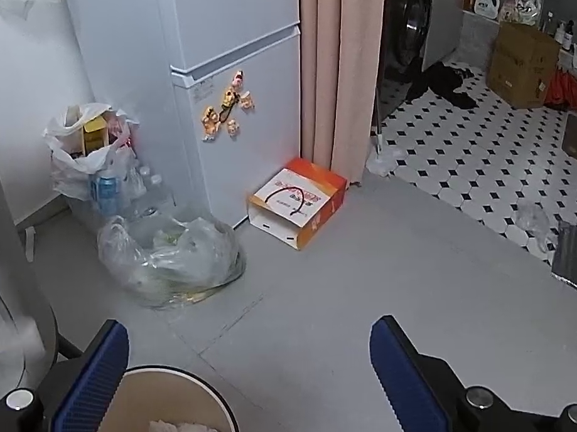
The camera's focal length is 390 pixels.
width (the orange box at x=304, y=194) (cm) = 28.9
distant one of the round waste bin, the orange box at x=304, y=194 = orange box
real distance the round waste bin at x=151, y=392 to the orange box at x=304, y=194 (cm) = 81.0
